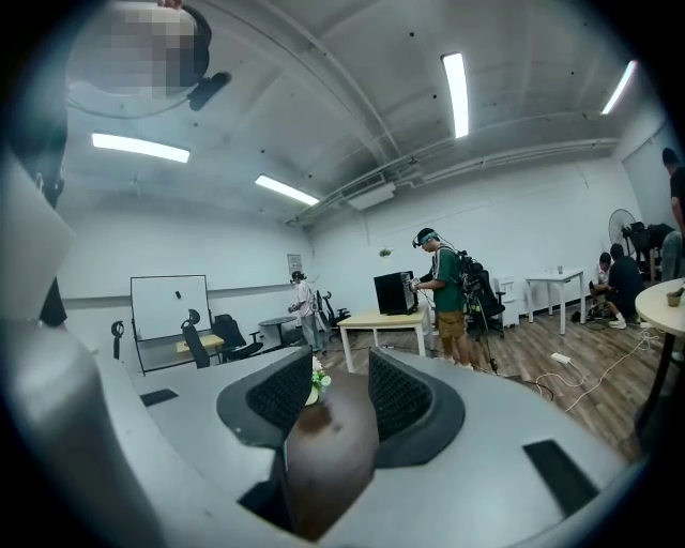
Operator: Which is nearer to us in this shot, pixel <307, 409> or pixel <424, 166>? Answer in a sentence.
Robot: When pixel <307, 409> and pixel <424, 166> are compared by distance to the camera, the closer is pixel <307, 409>.
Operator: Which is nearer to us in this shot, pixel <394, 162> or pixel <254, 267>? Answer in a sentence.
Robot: When pixel <394, 162> and pixel <254, 267> are compared by distance to the camera, the closer is pixel <394, 162>.
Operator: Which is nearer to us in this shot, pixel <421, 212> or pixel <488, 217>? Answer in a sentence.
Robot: When pixel <421, 212> and pixel <488, 217> are compared by distance to the camera, the closer is pixel <488, 217>.
